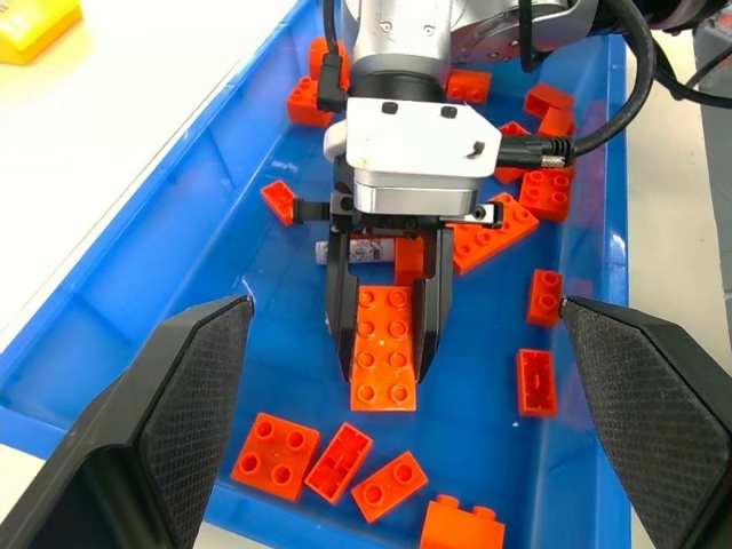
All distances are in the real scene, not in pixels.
How far apart, point to point, are the spot at x=235, y=49 and the spot at x=530, y=313?
=> Looks like 14 inches.
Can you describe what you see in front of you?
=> A robot arm with a two-fingered gripper reaches into a blue plastic bin that holds many orange-red toy building bricks of different shapes. A small white cylinder with printing on it also lies in the bin, behind the gripper's fingers. Two dark, textured finger pads come in from the left and right edges of the view, and a pale surface lies around the bin.
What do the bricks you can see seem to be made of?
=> They seem to be made of hard, shiny plastic.
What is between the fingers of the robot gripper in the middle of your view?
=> An orange-red toy building brick
If you measured straight from the spot at x=722, y=339 to the long orange brick seen at x=384, y=344 with a ruler, what would you get?
=> Close to 7 inches.
